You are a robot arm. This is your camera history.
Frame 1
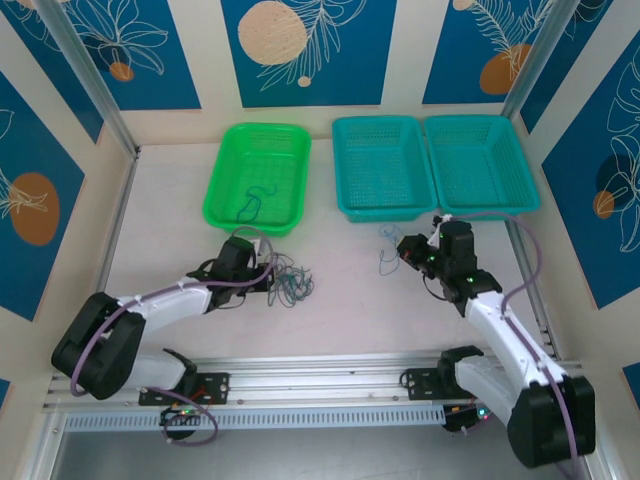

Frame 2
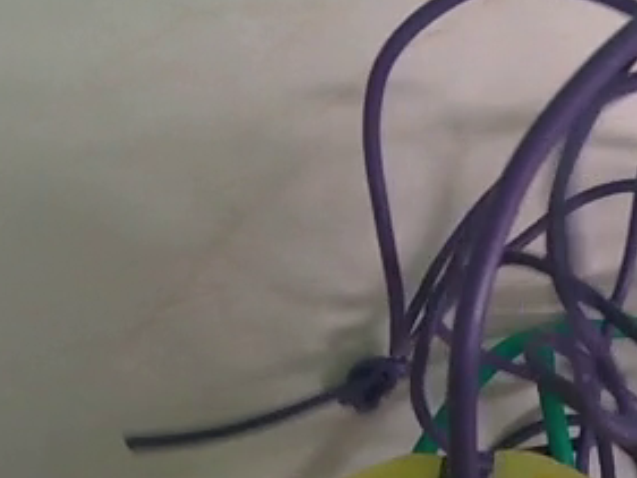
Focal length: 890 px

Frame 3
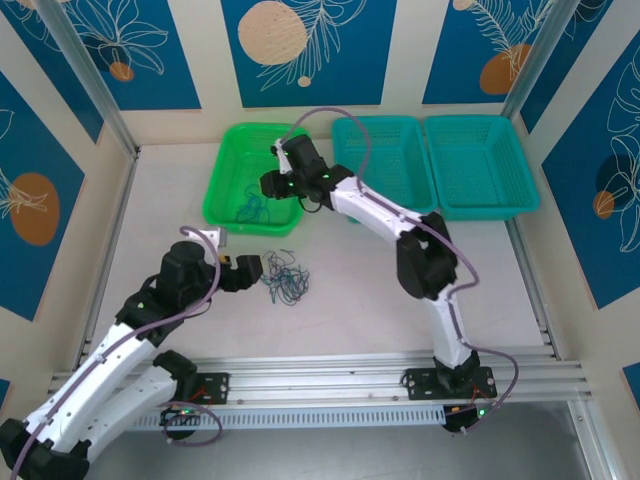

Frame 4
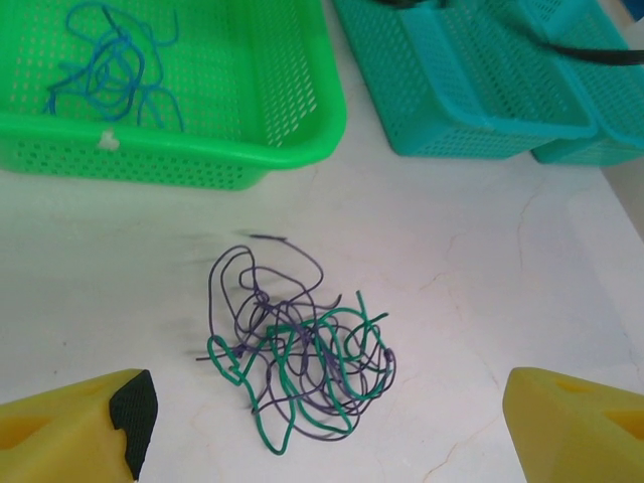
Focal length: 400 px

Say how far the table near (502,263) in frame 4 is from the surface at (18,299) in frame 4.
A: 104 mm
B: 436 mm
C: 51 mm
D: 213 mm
B

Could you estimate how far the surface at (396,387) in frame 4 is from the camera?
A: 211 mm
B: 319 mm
B

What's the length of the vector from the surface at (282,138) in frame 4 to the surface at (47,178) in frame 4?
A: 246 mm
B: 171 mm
B

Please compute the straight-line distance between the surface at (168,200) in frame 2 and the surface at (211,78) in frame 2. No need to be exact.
17 mm.

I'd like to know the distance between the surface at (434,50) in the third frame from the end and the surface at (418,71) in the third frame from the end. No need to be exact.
4 mm.

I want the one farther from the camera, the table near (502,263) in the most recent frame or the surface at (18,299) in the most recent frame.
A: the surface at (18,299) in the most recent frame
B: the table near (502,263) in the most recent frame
B

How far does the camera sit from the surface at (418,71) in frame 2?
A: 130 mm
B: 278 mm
A

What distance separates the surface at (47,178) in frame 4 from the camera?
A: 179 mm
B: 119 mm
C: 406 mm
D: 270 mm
D

